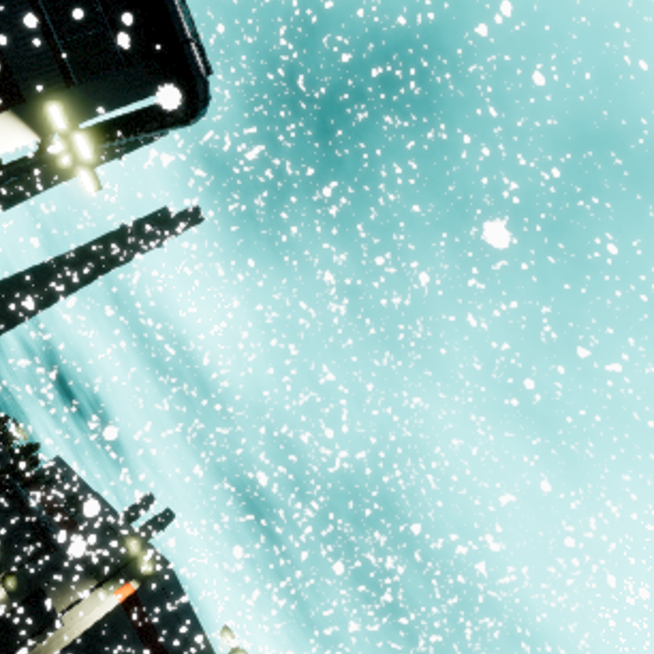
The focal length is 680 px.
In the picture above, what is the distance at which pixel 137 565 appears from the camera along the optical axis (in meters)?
44.3

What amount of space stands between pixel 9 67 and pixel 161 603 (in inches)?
1403

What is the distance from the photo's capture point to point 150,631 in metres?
43.3

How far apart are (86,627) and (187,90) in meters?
33.7

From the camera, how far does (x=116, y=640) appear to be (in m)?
41.9

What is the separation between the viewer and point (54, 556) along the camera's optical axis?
48017 millimetres

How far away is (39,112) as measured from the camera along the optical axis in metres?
17.1

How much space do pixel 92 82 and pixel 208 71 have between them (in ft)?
12.0

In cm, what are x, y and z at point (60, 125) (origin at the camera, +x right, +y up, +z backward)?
(-699, 531, -1680)

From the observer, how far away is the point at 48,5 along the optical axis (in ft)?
56.0

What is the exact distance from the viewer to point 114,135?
23.7 meters

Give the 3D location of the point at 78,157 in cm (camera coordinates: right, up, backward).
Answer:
(-663, 455, -1714)

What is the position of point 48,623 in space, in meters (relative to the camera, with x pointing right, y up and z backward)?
(-15.73, -16.01, -39.19)

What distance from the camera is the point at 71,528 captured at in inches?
1982

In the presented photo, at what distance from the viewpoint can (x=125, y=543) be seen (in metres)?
46.7
